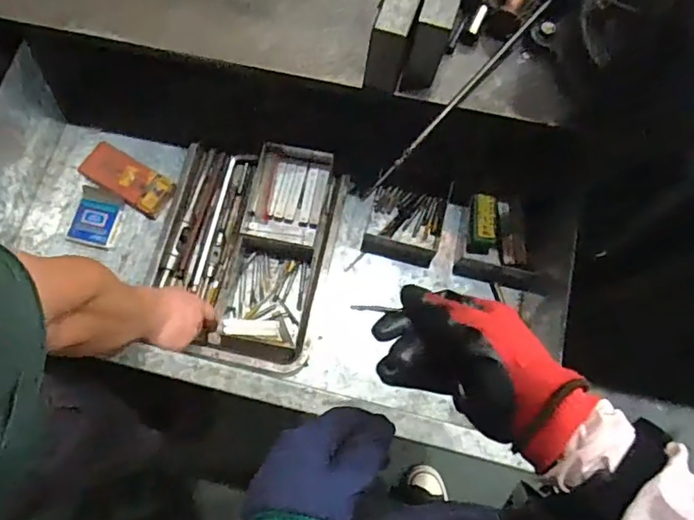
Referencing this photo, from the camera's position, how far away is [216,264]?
778mm

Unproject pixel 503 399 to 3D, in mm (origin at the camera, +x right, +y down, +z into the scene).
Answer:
(99, 89, 352)

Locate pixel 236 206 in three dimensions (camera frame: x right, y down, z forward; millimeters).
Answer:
(-171, -83, 823)

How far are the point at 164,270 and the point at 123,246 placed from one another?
0.278 ft

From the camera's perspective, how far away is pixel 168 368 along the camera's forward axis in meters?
0.586

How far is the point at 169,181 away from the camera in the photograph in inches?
31.87

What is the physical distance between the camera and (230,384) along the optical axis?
0.588m

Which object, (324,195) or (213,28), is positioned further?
(324,195)

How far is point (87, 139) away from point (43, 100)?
86 mm

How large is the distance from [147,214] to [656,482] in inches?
27.83

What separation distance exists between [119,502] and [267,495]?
102.5cm

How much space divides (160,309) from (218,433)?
2.730ft

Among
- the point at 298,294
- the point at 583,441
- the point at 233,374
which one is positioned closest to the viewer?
the point at 583,441

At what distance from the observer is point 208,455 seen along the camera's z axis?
4.325 ft

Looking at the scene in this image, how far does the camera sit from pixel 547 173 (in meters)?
0.797

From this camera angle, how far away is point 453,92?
0.680 meters

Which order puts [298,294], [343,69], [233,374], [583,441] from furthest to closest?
[298,294] → [343,69] → [233,374] → [583,441]

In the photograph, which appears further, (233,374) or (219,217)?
(219,217)

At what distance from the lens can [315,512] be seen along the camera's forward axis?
0.357 m

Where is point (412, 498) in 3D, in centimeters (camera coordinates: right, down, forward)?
(13.7, 50.3, 114.7)

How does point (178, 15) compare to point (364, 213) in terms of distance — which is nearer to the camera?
point (178, 15)

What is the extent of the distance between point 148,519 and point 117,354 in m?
0.846

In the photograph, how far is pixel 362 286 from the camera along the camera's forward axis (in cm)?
80.5
